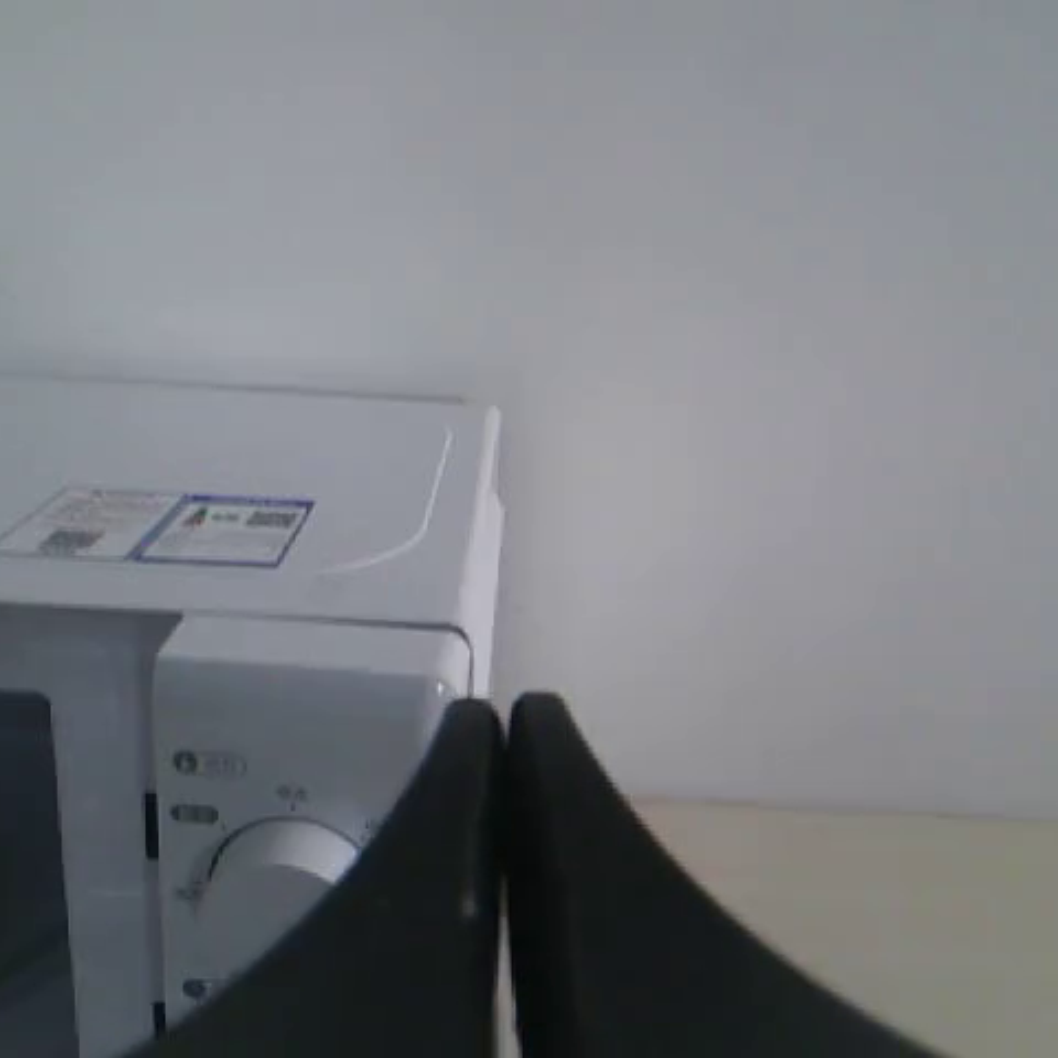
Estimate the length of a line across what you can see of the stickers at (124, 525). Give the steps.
Real span: about 8.9 cm
Opposite edges: (24, 521), (297, 533)
Apparent span = sqrt((297 - 24)^2 + (533 - 521)^2) = 273 px
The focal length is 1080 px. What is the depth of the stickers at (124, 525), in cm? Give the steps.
Depth = focal length * real span / apparent span = 1080 * 8.9 / 273 = 35.2 cm
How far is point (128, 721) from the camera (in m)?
0.313
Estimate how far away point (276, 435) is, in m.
0.485
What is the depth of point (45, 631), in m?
0.307
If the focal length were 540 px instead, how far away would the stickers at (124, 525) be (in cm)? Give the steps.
Depth = focal length * real span / apparent span = 540 * 8.9 / 273 = 17.6 cm
